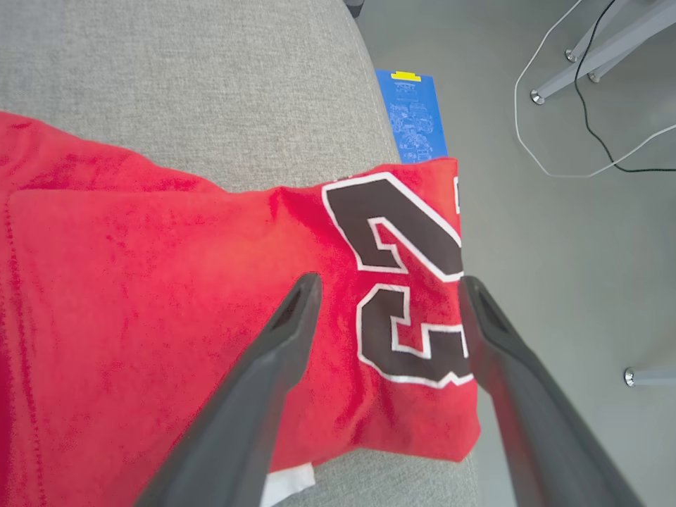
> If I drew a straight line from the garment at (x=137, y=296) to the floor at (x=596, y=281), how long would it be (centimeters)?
99.5 centimeters
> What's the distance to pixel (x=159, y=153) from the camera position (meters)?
0.191 meters
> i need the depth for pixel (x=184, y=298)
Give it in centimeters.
17.1 centimeters
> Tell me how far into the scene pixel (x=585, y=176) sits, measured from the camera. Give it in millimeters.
908 millimeters
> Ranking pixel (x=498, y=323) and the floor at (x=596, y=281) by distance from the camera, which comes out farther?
the floor at (x=596, y=281)
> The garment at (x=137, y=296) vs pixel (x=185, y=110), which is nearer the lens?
the garment at (x=137, y=296)
